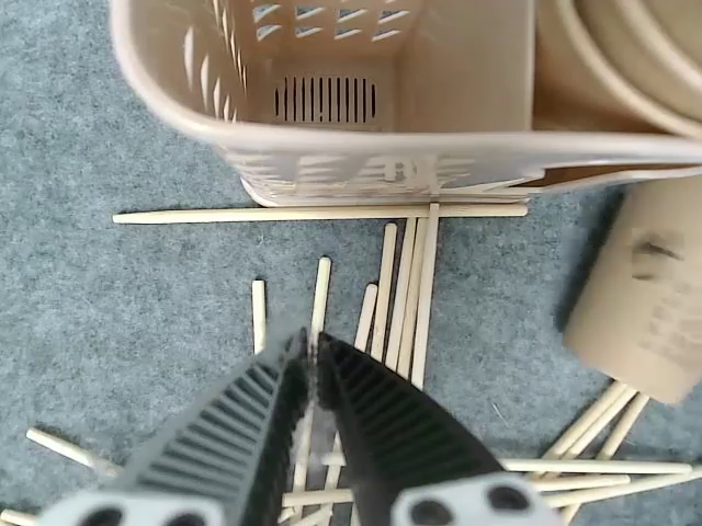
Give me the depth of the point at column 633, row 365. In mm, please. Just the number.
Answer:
204
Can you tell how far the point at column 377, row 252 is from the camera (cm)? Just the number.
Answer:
23.8
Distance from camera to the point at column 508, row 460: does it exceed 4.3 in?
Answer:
yes
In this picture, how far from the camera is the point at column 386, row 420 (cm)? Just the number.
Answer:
9.6
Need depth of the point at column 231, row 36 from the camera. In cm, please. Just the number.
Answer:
16.9
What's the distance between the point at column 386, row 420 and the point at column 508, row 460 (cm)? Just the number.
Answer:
18.0
